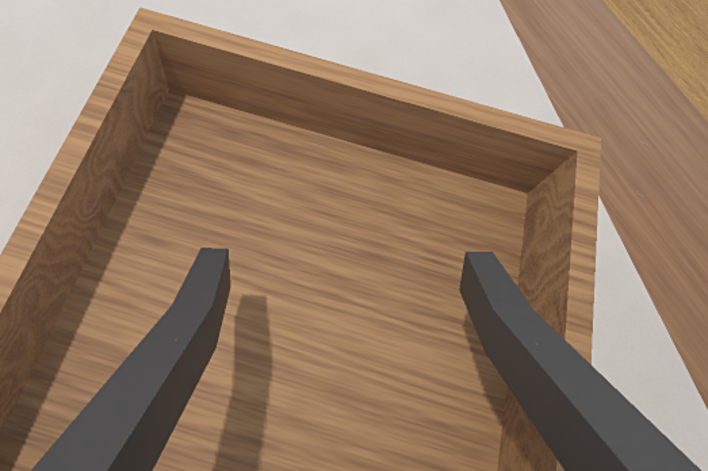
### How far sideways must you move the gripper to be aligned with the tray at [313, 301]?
left 1 centimetre

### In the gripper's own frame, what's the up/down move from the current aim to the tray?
down 3 centimetres

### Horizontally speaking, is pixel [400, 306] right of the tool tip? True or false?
true

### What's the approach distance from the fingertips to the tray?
2 centimetres

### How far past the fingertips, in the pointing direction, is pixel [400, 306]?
2 centimetres

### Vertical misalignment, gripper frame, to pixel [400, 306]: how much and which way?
down 3 centimetres

